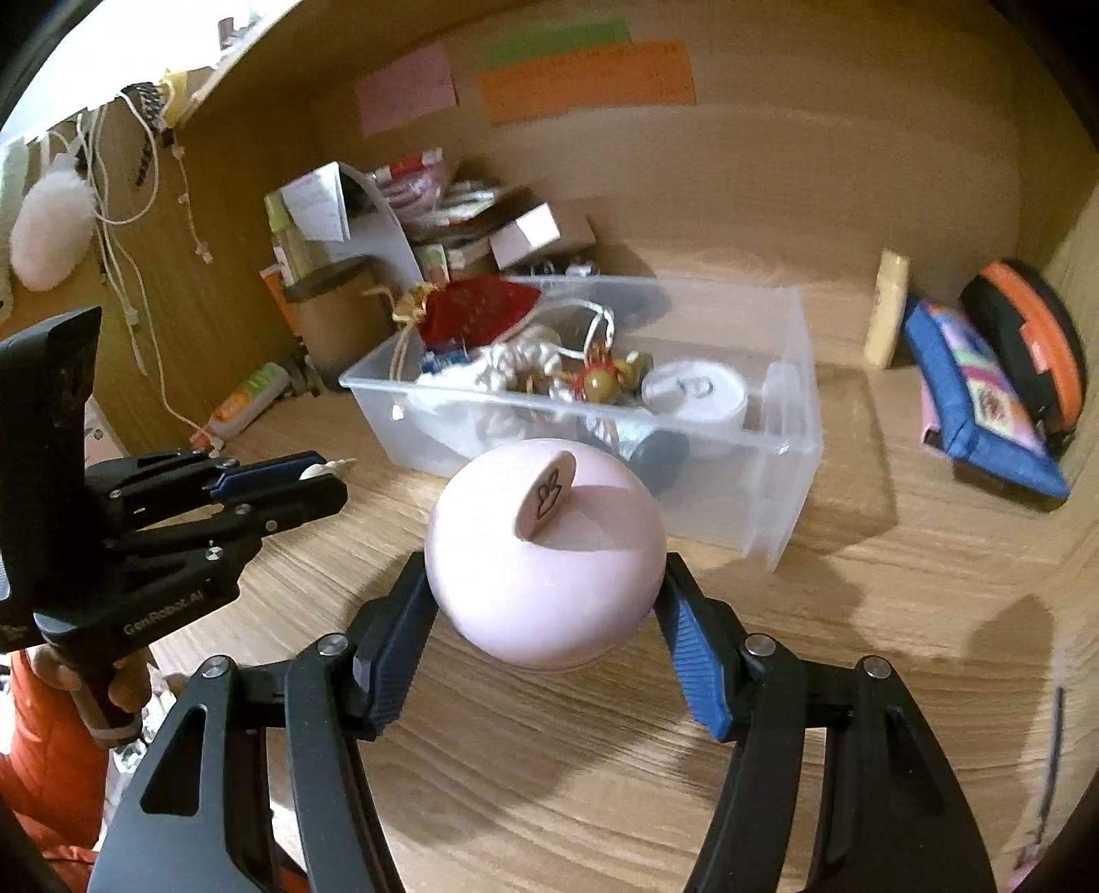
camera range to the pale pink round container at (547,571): 3.3in
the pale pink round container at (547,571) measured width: 2.2in
